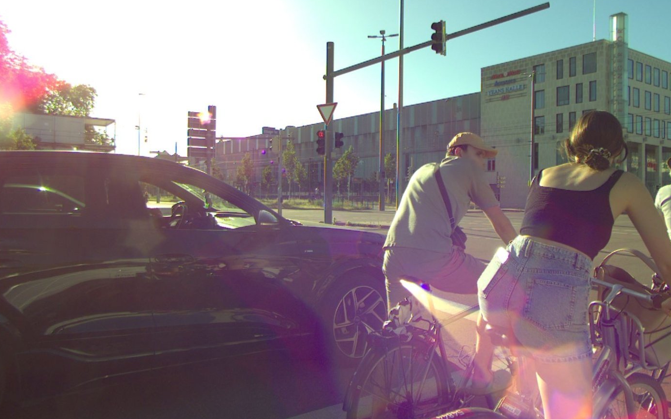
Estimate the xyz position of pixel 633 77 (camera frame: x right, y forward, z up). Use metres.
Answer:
(40.51, 66.87, 17.35)

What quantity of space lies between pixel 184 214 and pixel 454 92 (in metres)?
78.9

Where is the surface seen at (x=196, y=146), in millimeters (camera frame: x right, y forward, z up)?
(-9634, 32151, 4206)

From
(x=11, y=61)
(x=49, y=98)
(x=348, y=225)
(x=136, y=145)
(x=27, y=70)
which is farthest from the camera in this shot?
(x=49, y=98)

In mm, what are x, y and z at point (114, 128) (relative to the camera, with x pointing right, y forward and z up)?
(-22151, 45917, 7819)

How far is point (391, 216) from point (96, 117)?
50.8 m

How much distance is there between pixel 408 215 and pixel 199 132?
31.6 meters

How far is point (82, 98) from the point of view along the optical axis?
62.1m

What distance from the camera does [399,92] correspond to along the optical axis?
780 inches

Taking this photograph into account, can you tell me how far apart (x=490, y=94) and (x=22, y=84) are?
62.6 m

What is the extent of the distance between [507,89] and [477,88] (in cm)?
541

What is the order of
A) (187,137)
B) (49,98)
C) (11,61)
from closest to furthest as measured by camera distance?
(187,137) → (11,61) → (49,98)

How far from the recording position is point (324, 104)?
16.1 metres

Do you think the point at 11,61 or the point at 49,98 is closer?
the point at 11,61

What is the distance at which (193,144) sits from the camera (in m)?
32.0

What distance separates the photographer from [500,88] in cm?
7183

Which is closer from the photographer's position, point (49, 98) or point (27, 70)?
point (27, 70)

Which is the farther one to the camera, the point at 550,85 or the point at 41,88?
the point at 550,85

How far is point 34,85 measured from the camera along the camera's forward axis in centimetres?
5056

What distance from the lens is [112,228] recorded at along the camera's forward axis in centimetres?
288

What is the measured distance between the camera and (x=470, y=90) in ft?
251

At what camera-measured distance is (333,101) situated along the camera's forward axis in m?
16.0

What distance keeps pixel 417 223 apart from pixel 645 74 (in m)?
81.4
